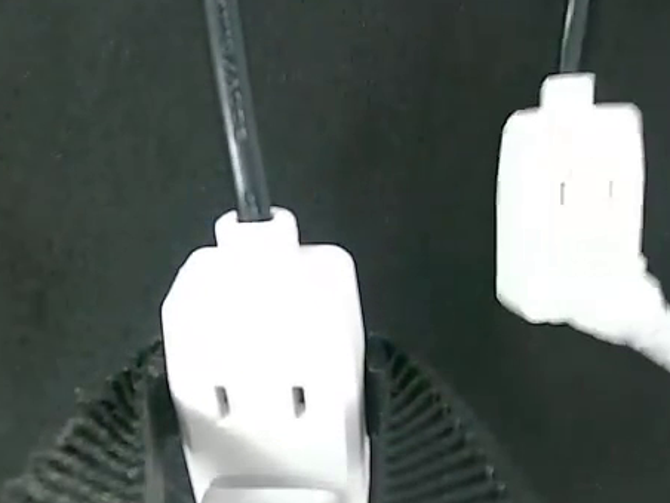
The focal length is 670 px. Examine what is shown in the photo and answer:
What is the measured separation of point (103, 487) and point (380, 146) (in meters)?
0.111

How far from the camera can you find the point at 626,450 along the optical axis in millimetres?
200

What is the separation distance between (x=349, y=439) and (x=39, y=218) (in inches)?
3.86

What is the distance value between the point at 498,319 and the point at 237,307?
0.100m

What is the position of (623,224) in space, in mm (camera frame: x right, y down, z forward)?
(68, -6, 162)

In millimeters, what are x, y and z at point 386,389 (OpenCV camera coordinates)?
(9, 23, 113)

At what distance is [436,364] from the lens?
0.607 ft

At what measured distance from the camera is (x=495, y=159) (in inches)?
7.06

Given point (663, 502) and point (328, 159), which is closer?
point (328, 159)

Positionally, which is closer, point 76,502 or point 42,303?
point 76,502

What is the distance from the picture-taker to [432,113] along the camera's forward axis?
174mm

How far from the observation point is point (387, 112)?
172mm

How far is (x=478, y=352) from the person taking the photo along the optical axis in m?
0.187

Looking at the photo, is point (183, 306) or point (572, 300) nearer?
point (183, 306)

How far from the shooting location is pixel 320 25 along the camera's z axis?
0.166 meters

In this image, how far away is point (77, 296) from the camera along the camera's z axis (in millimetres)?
167

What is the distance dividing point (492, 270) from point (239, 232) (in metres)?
0.092

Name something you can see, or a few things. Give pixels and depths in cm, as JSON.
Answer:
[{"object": "cabled socket", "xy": [269, 312], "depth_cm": 10.8}]
